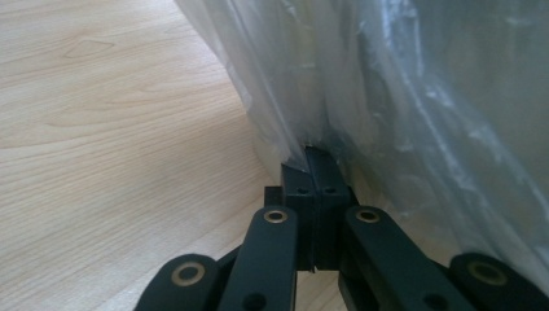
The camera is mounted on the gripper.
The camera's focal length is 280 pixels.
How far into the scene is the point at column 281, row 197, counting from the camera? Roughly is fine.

The point at column 281, row 197 sits about 9 cm away.

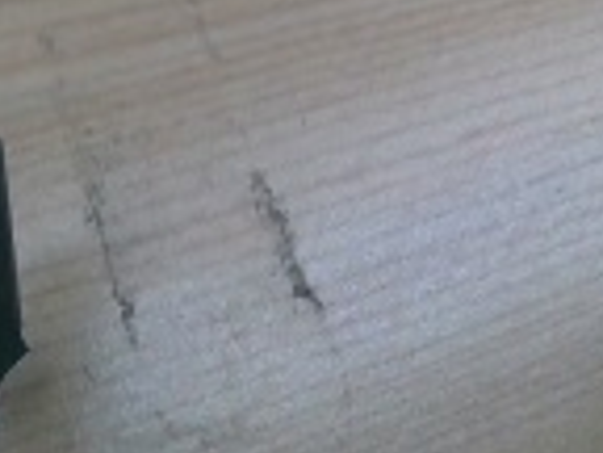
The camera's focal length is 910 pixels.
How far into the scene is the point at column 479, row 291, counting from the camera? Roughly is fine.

The point at column 479, row 291 sits about 11 cm away.

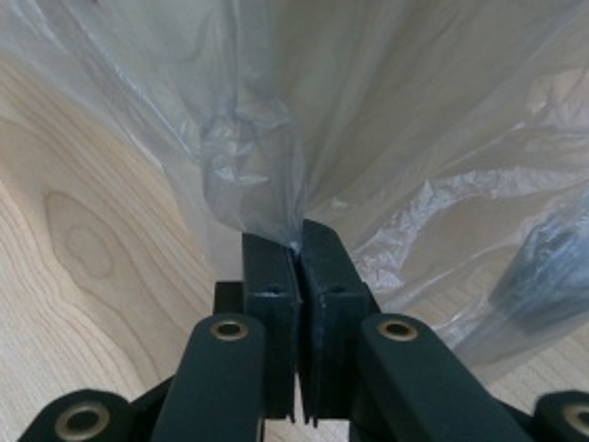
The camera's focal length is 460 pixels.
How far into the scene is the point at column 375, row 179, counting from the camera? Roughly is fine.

The point at column 375, row 179 sits about 17 cm away.

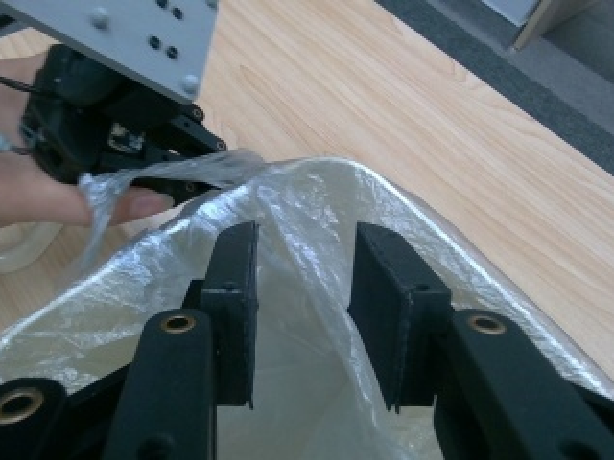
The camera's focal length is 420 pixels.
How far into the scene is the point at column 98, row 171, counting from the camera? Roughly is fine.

The point at column 98, row 171 sits about 18 cm away.

